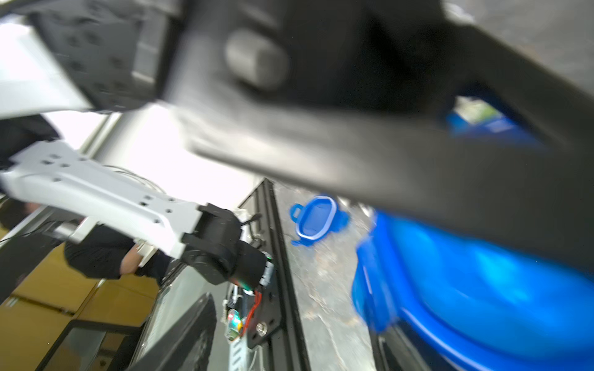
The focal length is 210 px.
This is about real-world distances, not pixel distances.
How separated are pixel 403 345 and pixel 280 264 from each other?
0.994ft

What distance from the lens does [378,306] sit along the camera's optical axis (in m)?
0.08

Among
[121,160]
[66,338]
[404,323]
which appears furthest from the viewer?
[66,338]

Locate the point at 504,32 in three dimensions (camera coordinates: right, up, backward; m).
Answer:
(0.306, 0.202, -0.296)

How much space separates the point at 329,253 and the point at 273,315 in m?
0.11

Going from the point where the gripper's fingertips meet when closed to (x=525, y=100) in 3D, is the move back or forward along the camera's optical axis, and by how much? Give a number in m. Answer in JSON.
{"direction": "back", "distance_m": 0.040}

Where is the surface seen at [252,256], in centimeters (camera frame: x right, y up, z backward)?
(-6.2, -10.9, -33.8)

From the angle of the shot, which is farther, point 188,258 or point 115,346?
point 115,346

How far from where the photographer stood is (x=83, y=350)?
3.591ft

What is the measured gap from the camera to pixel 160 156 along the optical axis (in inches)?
22.04

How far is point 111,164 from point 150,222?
16.30 inches

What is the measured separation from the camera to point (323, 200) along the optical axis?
36.2 centimetres

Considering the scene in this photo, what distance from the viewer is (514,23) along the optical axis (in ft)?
0.96

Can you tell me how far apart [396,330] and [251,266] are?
0.29 meters

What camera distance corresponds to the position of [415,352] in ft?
0.20

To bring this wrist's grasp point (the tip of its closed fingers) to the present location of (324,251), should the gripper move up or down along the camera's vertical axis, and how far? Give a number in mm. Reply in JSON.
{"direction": "down", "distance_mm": 41}

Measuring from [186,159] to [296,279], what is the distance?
17.60 inches

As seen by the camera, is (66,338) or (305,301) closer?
(305,301)

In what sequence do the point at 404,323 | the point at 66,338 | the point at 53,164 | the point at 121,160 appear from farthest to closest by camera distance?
the point at 66,338 > the point at 121,160 > the point at 53,164 > the point at 404,323

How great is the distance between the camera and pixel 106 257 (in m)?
1.01

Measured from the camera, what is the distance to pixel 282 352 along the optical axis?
0.844ft

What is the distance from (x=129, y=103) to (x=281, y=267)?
291 millimetres

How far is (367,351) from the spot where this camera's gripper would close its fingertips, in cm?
15.7

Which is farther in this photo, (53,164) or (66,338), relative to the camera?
(66,338)

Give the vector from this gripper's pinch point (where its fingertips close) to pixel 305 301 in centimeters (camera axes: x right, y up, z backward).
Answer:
(1.9, -9.6, -18.4)

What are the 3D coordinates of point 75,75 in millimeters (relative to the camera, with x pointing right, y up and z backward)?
(-136, 64, -130)

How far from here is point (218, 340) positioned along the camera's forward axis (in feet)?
1.18
